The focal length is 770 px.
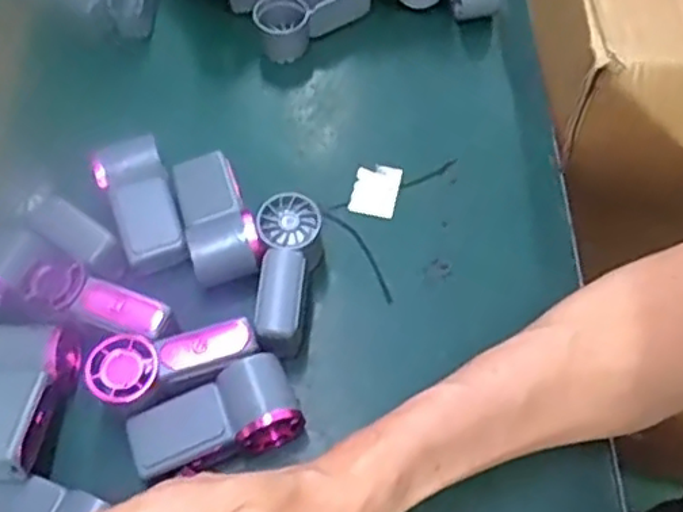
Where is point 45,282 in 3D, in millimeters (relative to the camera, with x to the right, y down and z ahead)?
(-174, 16, 453)

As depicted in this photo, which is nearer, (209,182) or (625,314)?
(625,314)

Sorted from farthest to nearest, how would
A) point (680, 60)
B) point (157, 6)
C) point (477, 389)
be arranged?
point (157, 6)
point (680, 60)
point (477, 389)

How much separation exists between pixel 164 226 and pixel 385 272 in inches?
5.66

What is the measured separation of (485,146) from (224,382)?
0.250m

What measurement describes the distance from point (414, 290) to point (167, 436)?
0.176 metres

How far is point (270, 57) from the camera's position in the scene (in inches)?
23.34

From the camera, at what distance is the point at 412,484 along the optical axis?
0.355 meters

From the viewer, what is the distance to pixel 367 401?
17.81 inches

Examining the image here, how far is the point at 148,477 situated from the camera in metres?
0.414

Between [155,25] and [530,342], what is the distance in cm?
38.4

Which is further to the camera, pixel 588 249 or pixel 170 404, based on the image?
pixel 588 249

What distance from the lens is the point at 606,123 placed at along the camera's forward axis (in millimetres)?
500

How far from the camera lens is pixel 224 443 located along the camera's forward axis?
415mm

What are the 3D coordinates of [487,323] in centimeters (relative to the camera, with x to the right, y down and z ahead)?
(9.1, 4.2, 47.9)

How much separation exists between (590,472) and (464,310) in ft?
0.394

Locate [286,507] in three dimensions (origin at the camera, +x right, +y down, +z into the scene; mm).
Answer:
(-23, 103, 316)

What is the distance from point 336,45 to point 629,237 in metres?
0.262

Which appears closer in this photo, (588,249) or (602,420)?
(602,420)

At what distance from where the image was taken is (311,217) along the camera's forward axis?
471mm

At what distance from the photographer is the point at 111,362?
42.8 cm

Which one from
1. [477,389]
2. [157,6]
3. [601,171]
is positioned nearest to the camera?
[477,389]

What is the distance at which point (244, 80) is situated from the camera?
0.575 meters
